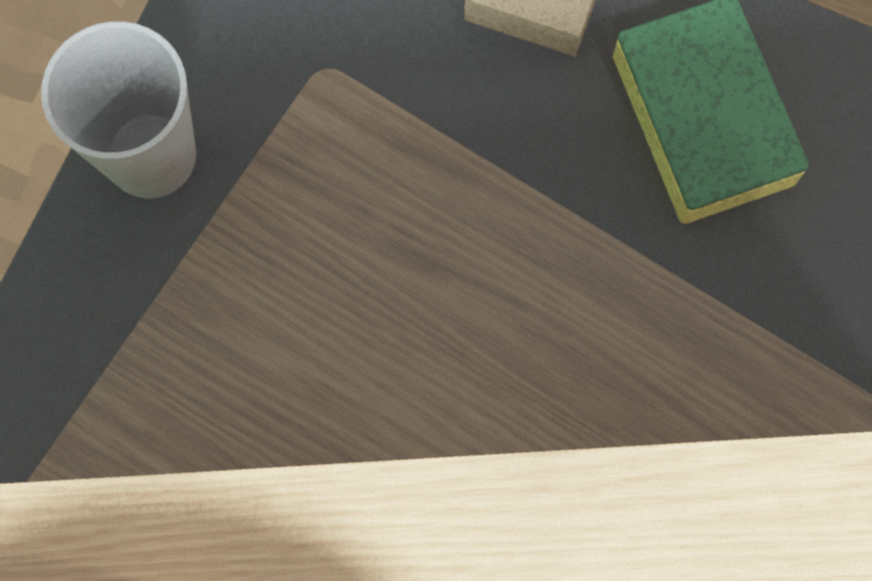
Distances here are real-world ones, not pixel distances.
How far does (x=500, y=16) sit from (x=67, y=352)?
11.73 inches

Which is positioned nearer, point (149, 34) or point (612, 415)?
point (149, 34)

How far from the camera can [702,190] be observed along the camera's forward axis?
0.85m

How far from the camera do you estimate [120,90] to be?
33.60 inches

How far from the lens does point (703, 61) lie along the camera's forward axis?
86.3 cm

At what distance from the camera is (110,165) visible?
31.30 inches

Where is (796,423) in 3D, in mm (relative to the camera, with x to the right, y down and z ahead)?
(191, 71, 848)

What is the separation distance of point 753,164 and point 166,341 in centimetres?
32.7

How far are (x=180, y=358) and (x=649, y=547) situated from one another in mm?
472

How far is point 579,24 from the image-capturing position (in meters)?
0.87

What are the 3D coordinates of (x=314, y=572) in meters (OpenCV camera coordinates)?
(-0.032, 0.075, 0.427)

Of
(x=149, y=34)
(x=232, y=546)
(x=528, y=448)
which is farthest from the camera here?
(x=528, y=448)

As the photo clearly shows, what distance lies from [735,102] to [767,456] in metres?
0.45

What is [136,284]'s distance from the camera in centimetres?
86.9

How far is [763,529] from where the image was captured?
0.43 metres

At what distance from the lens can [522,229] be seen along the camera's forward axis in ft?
2.87
